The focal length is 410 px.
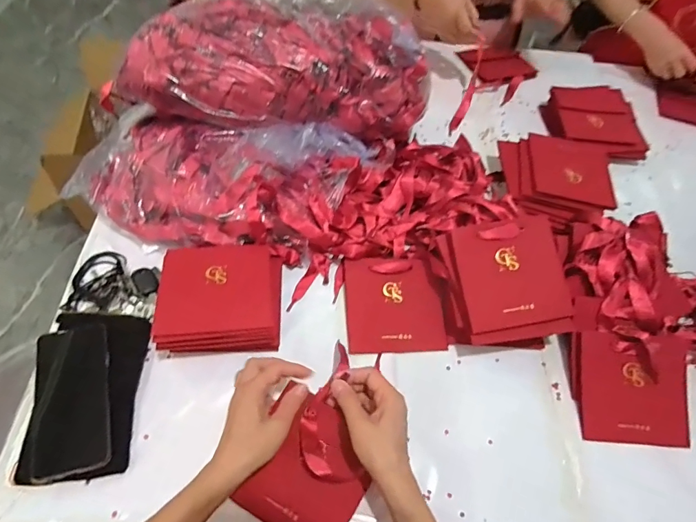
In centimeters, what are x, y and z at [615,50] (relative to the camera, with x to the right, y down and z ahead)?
(62.0, -48.8, 97.5)

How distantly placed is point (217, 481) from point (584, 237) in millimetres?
553

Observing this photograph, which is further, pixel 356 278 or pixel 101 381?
pixel 356 278

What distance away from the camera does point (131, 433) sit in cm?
47.6

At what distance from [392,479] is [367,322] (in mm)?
223

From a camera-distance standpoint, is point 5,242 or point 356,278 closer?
point 356,278

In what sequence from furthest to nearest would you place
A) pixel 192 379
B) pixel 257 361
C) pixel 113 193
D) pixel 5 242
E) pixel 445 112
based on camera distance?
pixel 5 242 → pixel 445 112 → pixel 113 193 → pixel 192 379 → pixel 257 361

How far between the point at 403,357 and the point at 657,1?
0.985 m

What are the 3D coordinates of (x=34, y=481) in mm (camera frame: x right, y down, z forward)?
(-335, 235, 428)

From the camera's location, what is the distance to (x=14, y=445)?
0.452 meters

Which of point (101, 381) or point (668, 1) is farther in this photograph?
point (668, 1)

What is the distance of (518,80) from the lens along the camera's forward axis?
902 mm

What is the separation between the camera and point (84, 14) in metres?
2.171

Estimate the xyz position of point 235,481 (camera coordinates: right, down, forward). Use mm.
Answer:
(-106, 209, 383)

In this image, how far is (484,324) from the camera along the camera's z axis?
530 millimetres

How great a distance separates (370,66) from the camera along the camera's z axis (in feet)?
2.019

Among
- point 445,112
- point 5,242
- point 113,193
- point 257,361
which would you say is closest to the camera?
point 257,361

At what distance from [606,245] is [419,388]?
329mm

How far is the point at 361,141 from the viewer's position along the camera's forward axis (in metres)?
0.677

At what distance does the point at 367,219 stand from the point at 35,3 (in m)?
2.451

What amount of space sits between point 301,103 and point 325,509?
1.829 ft

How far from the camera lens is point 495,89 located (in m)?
0.897

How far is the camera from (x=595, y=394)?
53.8 cm
